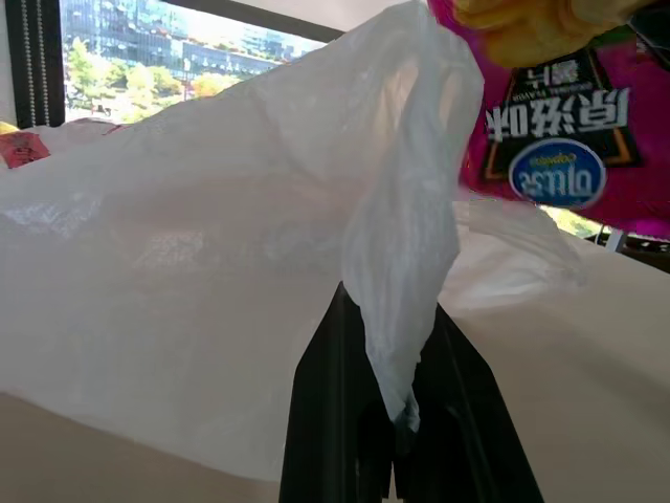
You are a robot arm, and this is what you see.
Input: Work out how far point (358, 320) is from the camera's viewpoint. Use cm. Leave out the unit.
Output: 6.7
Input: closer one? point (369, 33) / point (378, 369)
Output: point (378, 369)
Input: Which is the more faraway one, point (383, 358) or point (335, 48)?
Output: point (335, 48)
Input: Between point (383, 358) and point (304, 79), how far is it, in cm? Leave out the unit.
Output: 9.5
